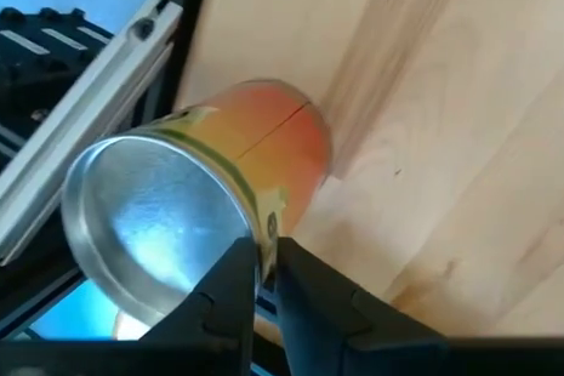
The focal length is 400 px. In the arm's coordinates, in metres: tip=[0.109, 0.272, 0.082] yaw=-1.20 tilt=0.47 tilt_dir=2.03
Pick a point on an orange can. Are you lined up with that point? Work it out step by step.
Orange can: at (198, 191)
Going straight down, the gripper lands at: (315, 197)
Offset right in the picture ~ -0.020 m
Offset up in the picture ~ 0.017 m
Picture right, in the arm's axes = (cos(yaw), sin(yaw)) = (cos(-1.20), sin(-1.20)) = (0.362, -0.932)
Picture up, in the arm's axes = (-sin(yaw), cos(yaw)) = (0.932, 0.362)
Move = offset right * picture right + offset up * picture up = -0.020 * (0.362, -0.932) + 0.017 * (0.932, 0.362) = (0.009, 0.025) m
Target = tip + move = (0.109, 0.272) + (0.009, 0.025) = (0.118, 0.297) m
Length of the move = sqrt(0.009**2 + 0.025**2) = 0.027 m
Lined up (within 0.02 m)? 0.027 >= 0.02, so no
